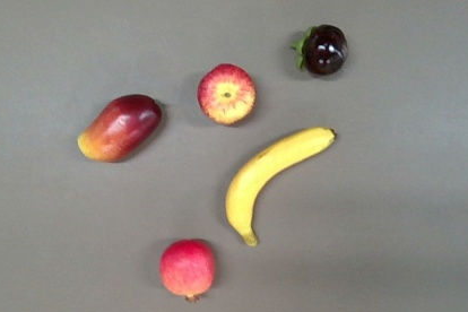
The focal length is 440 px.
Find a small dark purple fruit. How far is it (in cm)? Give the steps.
Location: (322, 48)
Opposite edges: (298, 58), (346, 41)
Size in pixels = √((346 − 298)² + (58 − 41)²) = 51 px
Actual size ≈ 6.0 cm
Depth = focal length × actual size ÷ size in pixels = 440 × 6.0 ÷ 51 = 51.8 cm
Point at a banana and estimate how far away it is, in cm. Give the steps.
Location: (295, 148)
Opposite edges: (233, 227), (305, 129)
Size in pixels = √((305 − 233)² + (227 − 129)²) = 122 px
Actual size ≈ 16.3 cm
Depth = focal length × actual size ÷ size in pixels = 440 × 16.3 ÷ 122 = 58.8 cm
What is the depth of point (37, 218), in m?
0.657
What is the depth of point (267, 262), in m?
0.640
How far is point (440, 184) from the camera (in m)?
0.603
